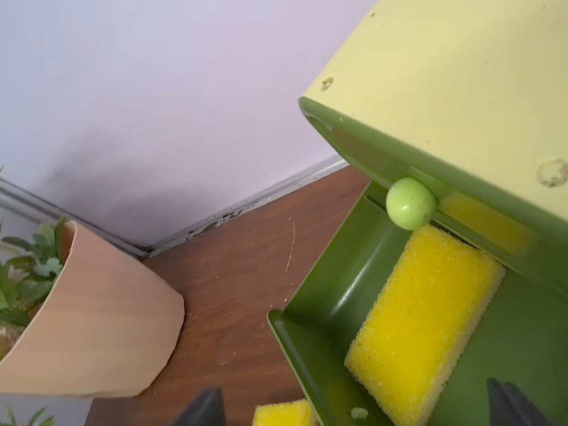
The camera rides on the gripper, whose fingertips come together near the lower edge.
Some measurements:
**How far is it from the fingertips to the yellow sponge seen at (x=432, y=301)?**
7.6in.

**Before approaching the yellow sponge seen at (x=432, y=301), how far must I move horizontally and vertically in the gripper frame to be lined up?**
Right: 2.6in and down: 4.0in.

